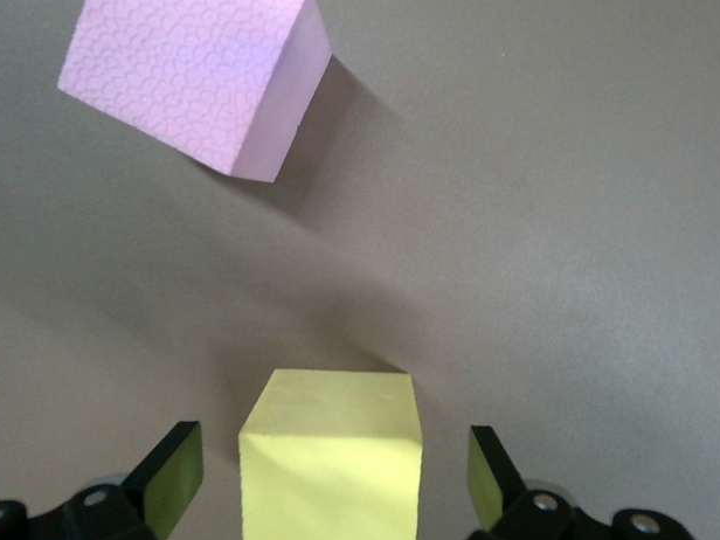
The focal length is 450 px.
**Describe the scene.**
A pink block with a textured top and a pale yellow block sit on a plain grey surface. Two black gripper fingers with yellowish-green inner pads reach in from the bottom, one on either side of the yellow block. Soft shadows fall around the blocks.

**Tell me how far into the scene the spot at pixel (413, 291) sits, measured from the camera. Answer in centimetres. A rough figure will do.**
20

**Camera-to-yellow matte cube seen at (331, 463) range? Answer in centimetres. A rough figure will do.**
15

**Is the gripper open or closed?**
Open

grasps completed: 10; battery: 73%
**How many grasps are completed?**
10 grasps

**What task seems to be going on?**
The gripper seems to be lining up to grasp a block.

**If I'm looking through this camera, how far away is the spot at pixel (156, 451)? Answer in centimetres. A rough figure will do.**
13

